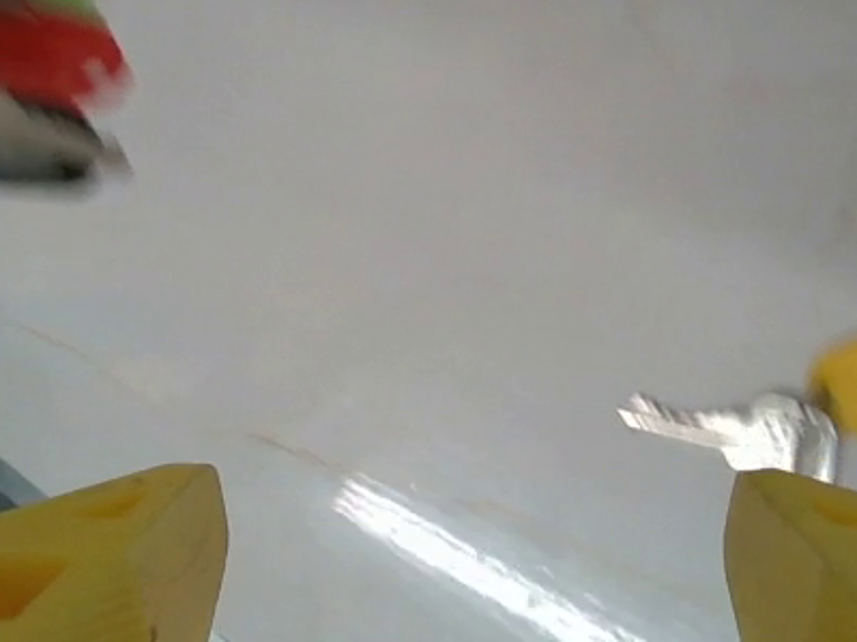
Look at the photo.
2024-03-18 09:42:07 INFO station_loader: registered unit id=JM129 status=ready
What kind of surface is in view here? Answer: A smooth, shiny, pale grey surface
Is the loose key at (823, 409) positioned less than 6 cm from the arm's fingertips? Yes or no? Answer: No.
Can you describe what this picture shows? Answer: Two yellow gripper fingers reach in over a pale, glossy surface with a silver key at the right, next to something yellow, and a blurry red, green and dark object in the top left corner.
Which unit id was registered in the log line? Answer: The registered unit id was JM129.
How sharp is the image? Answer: It is rather soft and blurry, especially in the top left corner.
